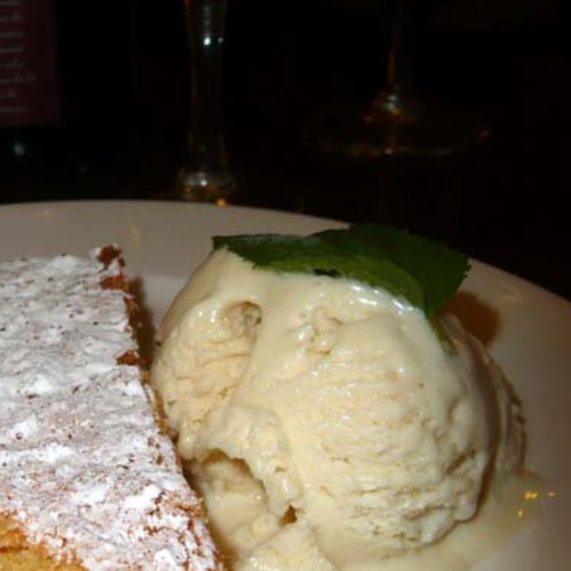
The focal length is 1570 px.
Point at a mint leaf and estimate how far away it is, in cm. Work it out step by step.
Location: (363, 261)
Edge pixels: (213, 237), (465, 273)
Apparent size = sqrt((465 - 213)^2 + (273 - 237)^2) = 255 px
Physical size ≈ 4.6 cm
Distance = focal length * physical size / apparent size = 1570 * 4.6 / 255 = 28.3 cm
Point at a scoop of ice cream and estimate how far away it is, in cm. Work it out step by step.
Location: (327, 417)
Edge pixels: (162, 342), (483, 489)
Apparent size = sqrt((483 - 162)^2 + (489 - 342)^2) = 353 px
Physical size ≈ 6.4 cm
Distance = focal length * physical size / apparent size = 1570 * 6.4 / 353 = 28.5 cm
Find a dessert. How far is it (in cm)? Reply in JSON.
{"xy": [6, 487], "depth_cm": 26.4}
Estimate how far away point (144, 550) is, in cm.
24.9
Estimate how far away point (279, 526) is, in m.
0.290
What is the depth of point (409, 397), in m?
0.280
